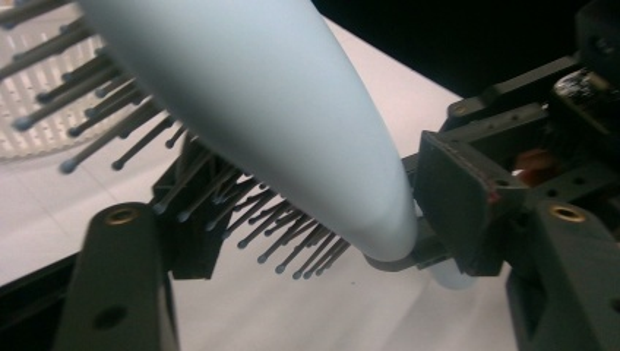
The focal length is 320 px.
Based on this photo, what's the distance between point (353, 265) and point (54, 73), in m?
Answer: 0.213 m
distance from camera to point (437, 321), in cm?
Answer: 20.6 cm
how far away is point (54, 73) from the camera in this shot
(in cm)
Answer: 17.6 cm
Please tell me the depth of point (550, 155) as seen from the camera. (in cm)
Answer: 13.8 cm
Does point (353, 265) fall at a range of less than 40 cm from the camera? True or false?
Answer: True
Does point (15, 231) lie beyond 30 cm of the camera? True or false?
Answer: False
